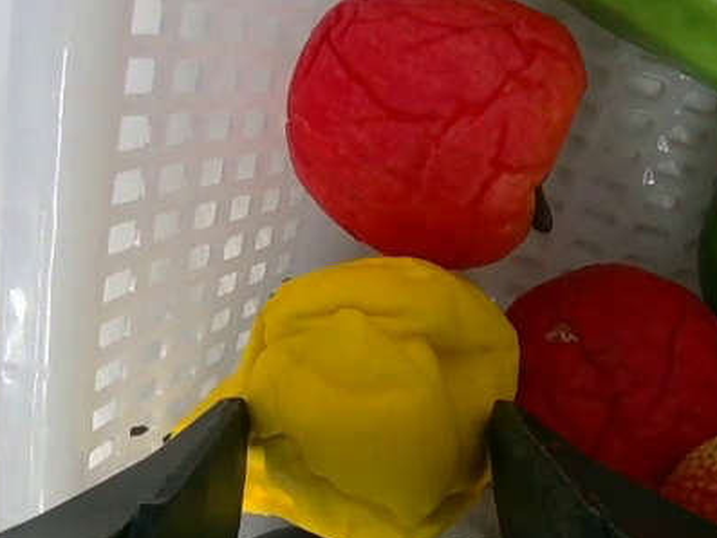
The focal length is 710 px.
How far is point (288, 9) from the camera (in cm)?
16.2
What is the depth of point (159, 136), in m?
0.137
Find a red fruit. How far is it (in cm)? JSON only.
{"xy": [434, 91], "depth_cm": 14.1}
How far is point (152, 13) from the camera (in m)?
0.124
